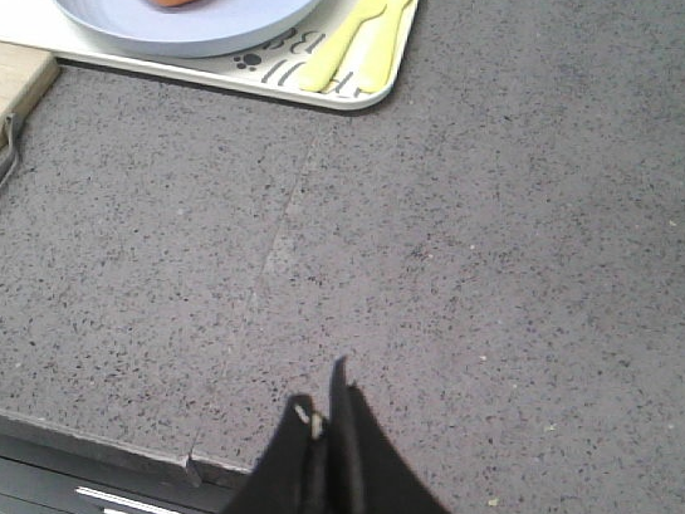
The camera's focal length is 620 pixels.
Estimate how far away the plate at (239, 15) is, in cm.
42.5
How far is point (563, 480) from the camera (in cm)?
28.6
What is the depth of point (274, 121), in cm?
41.9
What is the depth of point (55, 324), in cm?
33.2
